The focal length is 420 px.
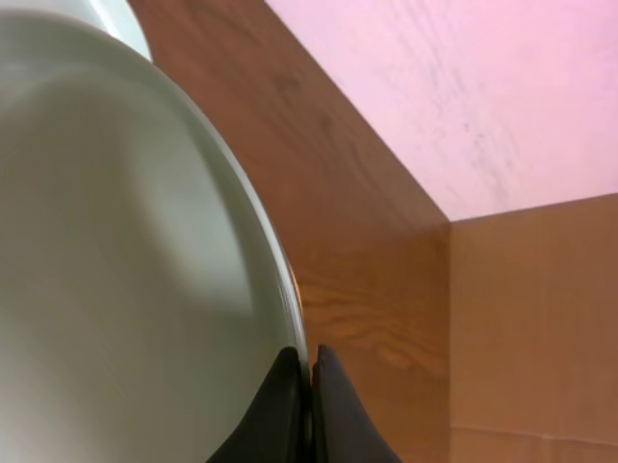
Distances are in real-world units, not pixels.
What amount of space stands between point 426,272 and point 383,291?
18.1 centimetres

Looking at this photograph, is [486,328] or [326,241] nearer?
[326,241]

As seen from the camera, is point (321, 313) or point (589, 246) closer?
point (321, 313)

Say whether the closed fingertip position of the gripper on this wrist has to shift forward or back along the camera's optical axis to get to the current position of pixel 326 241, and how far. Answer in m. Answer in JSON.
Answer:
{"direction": "forward", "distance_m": 0.444}

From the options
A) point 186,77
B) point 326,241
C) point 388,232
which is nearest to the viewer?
point 186,77

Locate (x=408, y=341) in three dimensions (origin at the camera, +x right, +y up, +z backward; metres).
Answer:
(0.159, -0.176, -0.669)

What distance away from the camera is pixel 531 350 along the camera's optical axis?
2.224 feet

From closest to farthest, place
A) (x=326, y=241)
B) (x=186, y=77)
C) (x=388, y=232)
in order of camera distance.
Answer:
(x=186, y=77)
(x=326, y=241)
(x=388, y=232)

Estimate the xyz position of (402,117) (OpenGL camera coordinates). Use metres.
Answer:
(0.141, 0.172, -0.632)

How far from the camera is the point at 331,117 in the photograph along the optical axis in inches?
24.12

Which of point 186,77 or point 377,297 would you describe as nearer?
point 186,77

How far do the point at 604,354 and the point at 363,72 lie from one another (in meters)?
0.538

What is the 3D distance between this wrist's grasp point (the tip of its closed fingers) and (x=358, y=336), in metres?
0.480

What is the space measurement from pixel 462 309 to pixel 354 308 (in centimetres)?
31.8

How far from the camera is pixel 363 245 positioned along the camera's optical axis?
0.614 m

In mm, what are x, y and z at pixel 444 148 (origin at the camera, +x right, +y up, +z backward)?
(219, 134, -676)

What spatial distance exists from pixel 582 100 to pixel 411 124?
0.225m

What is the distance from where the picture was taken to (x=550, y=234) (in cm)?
74.4

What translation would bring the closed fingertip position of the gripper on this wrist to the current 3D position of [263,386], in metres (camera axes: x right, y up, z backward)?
(-0.006, 0.007, 0.021)

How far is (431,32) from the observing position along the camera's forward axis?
1.661 feet

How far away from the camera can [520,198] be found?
0.760 meters

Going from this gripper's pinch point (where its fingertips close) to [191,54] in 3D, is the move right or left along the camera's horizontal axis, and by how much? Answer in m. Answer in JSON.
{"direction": "left", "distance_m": 0.116}

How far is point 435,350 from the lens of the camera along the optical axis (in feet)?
2.456

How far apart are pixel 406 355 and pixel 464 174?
32.2 cm

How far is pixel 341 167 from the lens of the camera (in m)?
0.608

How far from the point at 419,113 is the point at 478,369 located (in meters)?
0.439

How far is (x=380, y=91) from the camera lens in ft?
1.955
